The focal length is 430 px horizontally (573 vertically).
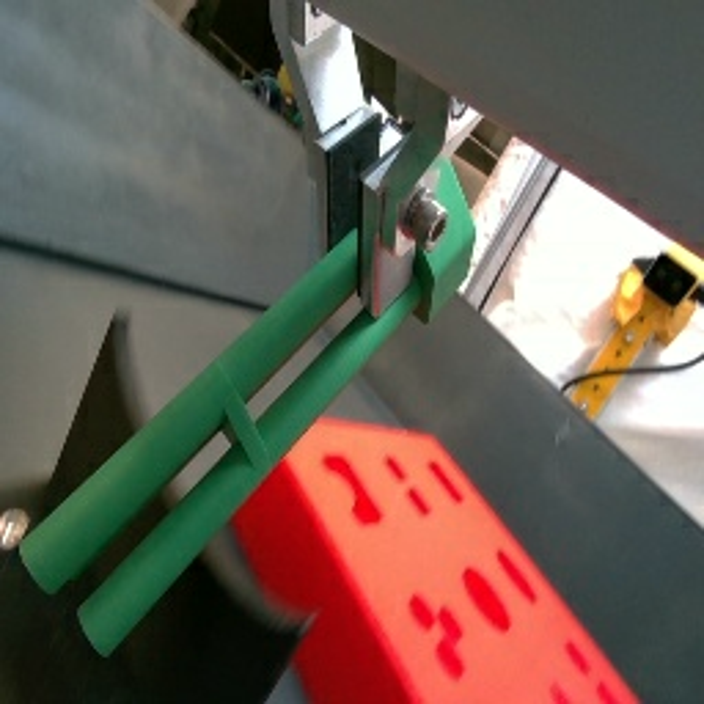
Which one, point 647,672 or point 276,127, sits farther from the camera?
point 276,127

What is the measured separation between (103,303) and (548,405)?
1.513 ft

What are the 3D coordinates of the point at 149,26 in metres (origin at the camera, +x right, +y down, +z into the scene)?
(-0.187, -0.236, 0.410)

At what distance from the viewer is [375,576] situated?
0.693 ft

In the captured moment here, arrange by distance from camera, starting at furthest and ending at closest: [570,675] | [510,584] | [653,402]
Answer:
[653,402] → [510,584] → [570,675]

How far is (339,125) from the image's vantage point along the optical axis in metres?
0.116

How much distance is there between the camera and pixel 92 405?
176 mm

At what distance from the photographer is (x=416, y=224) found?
4.45 inches

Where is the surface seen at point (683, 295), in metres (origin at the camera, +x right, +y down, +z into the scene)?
(0.382, -0.048, 0.479)

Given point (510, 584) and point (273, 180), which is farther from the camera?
point (273, 180)

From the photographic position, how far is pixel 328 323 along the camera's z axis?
614mm

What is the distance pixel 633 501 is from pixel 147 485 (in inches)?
19.96

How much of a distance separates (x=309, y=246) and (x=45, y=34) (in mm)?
353

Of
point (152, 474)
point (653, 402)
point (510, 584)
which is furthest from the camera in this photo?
point (653, 402)

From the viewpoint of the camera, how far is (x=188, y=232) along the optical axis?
16.68 inches

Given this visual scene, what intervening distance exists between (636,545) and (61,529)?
523 mm

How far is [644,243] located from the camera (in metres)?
0.542

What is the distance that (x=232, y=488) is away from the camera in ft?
0.385

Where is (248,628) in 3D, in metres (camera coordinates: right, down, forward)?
(-0.030, 0.065, 0.133)

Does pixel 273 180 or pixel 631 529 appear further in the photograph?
pixel 273 180

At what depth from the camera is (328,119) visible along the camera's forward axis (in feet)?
0.377

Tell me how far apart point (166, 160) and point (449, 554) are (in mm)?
360

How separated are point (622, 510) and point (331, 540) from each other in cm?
39.6
